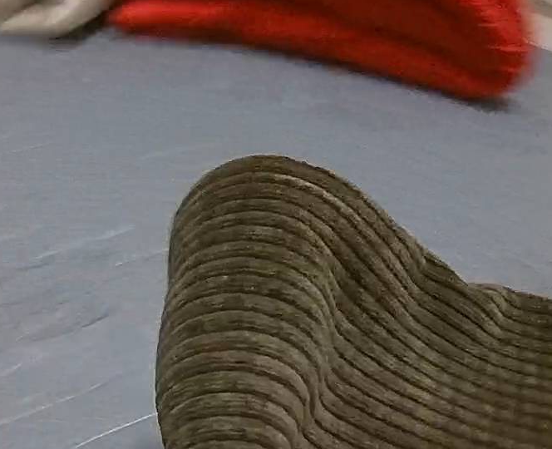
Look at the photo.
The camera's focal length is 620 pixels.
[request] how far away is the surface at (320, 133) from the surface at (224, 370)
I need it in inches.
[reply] approximately 20.9 in
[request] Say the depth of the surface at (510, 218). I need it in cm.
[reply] approximately 58.3 cm
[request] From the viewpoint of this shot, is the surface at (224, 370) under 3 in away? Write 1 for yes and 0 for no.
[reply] 0
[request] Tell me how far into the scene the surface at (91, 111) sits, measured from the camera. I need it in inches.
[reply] approximately 22.8 in
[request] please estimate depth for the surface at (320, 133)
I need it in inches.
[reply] approximately 24.9 in
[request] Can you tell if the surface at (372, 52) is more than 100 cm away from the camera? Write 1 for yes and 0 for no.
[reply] 0
